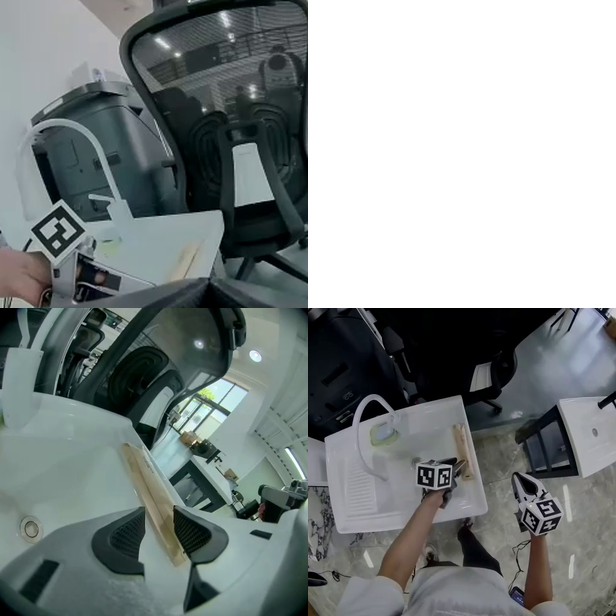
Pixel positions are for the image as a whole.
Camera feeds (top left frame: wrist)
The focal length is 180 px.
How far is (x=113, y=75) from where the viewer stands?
8.606 feet

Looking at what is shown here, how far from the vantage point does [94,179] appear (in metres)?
0.844

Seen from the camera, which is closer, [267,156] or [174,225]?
[267,156]

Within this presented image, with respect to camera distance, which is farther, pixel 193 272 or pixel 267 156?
pixel 267 156

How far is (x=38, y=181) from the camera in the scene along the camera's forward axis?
88.6cm

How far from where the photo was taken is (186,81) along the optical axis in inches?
18.62

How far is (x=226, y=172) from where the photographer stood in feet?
1.427

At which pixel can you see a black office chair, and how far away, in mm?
(228, 97), 453 mm

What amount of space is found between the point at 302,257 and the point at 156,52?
116.5 centimetres

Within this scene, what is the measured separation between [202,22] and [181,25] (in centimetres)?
5.0

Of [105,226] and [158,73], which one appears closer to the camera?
[158,73]

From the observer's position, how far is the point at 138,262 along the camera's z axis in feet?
1.266

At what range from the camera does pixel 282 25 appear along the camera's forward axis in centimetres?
33.3

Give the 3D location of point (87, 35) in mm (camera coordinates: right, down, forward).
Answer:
(-1020, -1711, 2584)

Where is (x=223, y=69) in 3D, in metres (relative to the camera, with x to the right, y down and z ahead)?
(0.163, -0.219, 0.430)

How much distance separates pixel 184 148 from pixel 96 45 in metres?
2.855

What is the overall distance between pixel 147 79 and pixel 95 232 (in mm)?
509

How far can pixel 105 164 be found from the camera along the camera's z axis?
0.486 m
